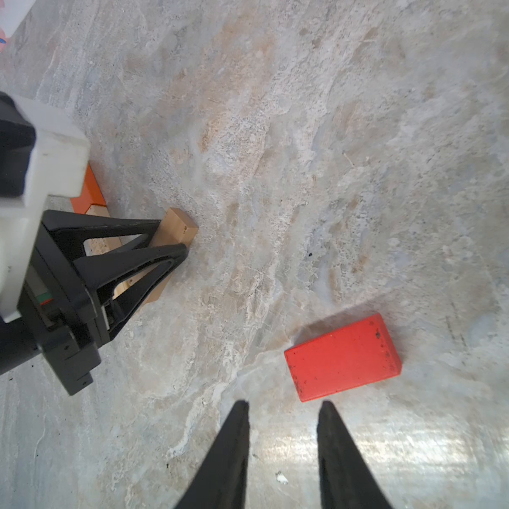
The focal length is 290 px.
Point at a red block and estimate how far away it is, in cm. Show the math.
Position in the image: (350, 357)
Opposite edges: (294, 382), (391, 342)
Size in pixels = sqrt((391 - 294)**2 + (382 - 342)**2) = 105 px
Actual size ~ 6.2 cm
Distance from the camera = focal length * actual size / size in pixels = 290 * 6.2 / 105 = 17.1 cm
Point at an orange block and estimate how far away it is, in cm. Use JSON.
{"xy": [90, 197], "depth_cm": 27.7}
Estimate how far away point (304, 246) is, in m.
0.19
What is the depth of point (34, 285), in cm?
14.7
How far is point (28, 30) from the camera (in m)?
0.37
